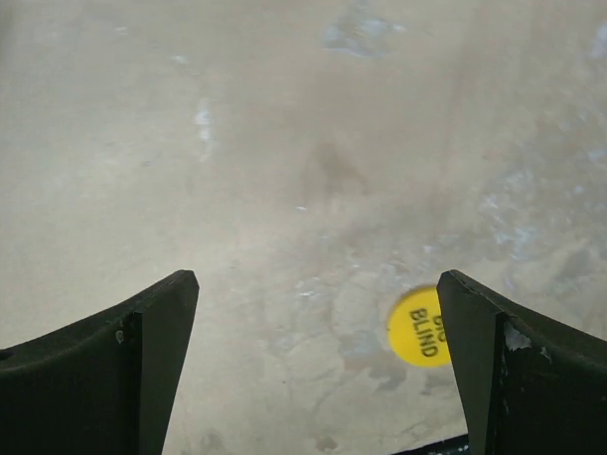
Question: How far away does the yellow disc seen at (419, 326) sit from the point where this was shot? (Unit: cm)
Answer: 23.7 centimeters.

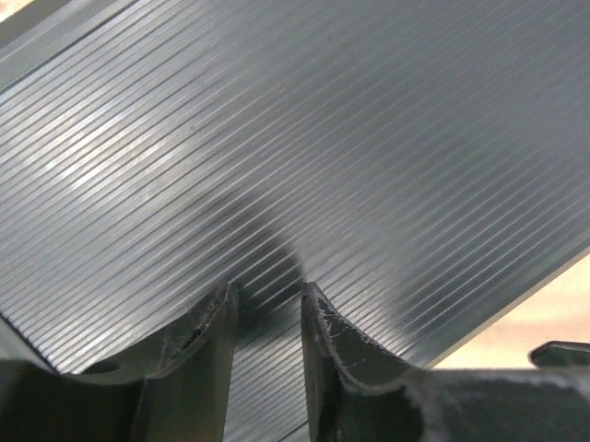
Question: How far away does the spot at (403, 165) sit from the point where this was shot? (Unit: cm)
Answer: 15.5 centimeters.

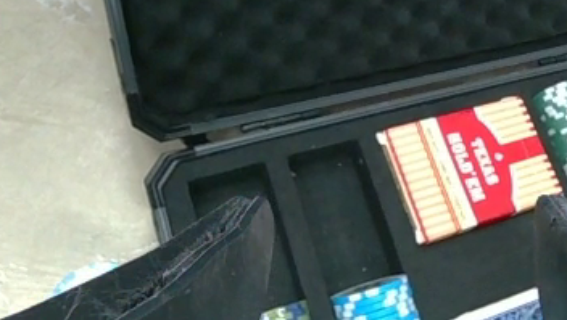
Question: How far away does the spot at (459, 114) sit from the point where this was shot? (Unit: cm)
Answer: 38.4 centimeters.

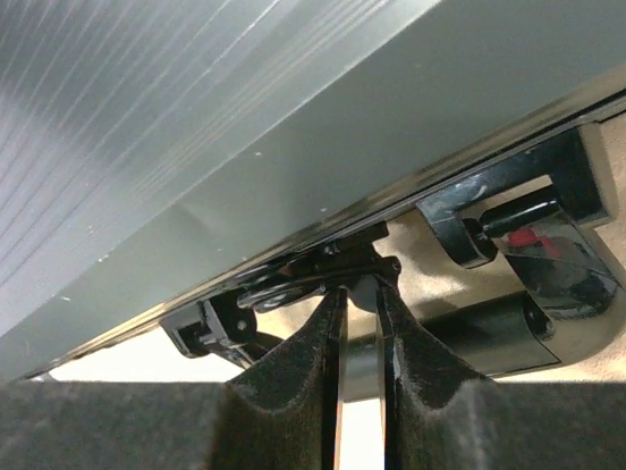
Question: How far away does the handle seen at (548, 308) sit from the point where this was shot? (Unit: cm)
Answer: 11.1 centimeters.

